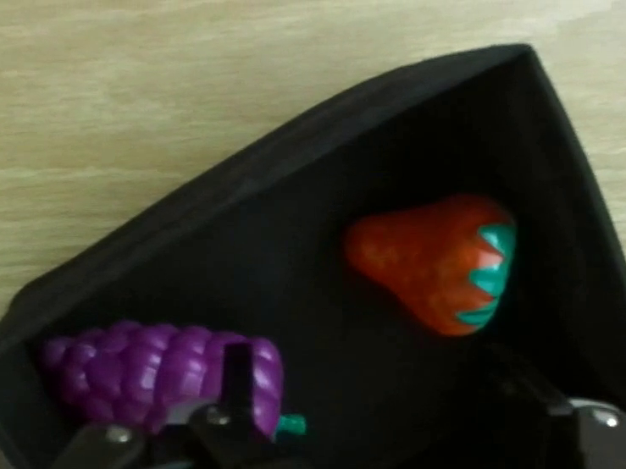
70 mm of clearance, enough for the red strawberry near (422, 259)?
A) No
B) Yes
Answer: B
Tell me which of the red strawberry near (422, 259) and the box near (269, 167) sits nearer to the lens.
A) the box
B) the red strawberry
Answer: A
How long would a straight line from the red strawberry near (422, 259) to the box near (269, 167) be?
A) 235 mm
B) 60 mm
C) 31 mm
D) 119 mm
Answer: B
